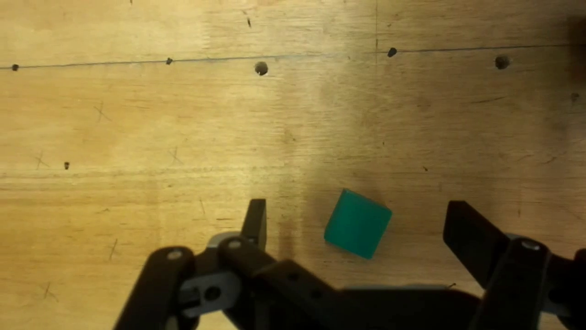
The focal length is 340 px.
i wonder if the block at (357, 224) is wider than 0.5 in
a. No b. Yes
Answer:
b.
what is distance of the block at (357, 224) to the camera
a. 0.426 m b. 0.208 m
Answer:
b.
